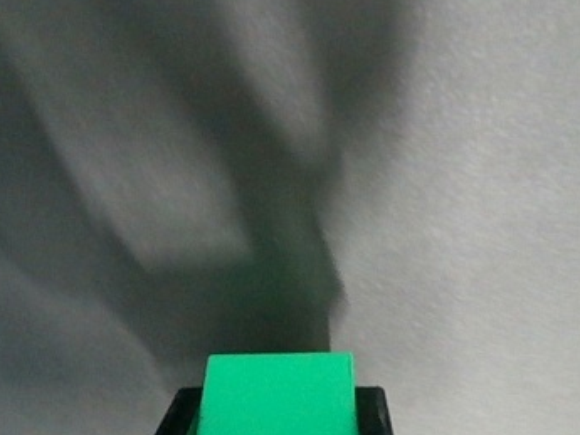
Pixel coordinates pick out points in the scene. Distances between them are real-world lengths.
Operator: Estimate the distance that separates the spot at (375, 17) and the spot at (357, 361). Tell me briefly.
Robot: My estimate is 4.0 inches.
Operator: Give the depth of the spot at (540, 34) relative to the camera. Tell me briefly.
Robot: 4.9 inches.
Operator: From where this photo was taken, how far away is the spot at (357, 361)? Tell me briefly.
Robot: Depth: 7.3 inches.
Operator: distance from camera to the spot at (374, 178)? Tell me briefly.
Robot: Depth: 5.7 inches.
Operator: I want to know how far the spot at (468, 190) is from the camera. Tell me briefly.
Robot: Estimated at 5.8 inches.
